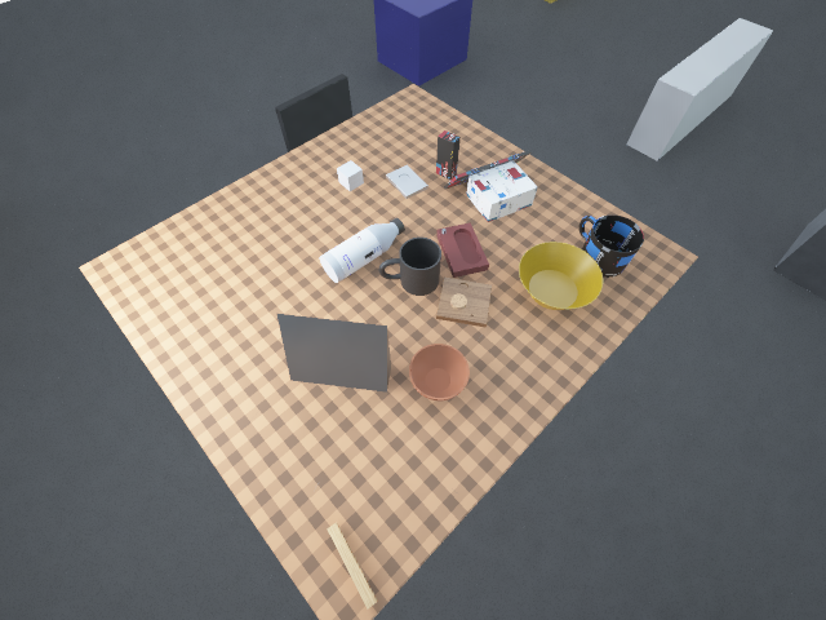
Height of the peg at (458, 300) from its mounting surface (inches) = 0.3
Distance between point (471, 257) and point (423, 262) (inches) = 3.5
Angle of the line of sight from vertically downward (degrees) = 32
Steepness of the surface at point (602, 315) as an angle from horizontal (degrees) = 0
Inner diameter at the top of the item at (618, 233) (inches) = 3.3
